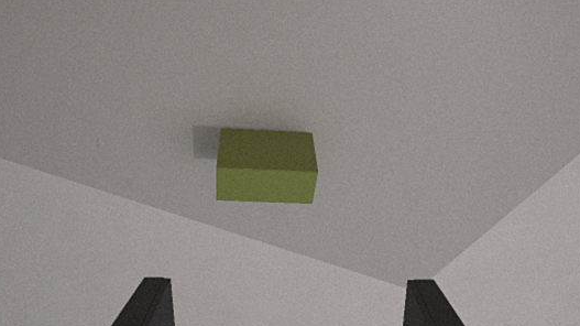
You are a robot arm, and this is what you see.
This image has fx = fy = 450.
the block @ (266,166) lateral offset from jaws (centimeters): left: 1.9
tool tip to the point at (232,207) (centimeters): 33.1
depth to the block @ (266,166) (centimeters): 36.7
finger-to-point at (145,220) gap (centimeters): 36.7
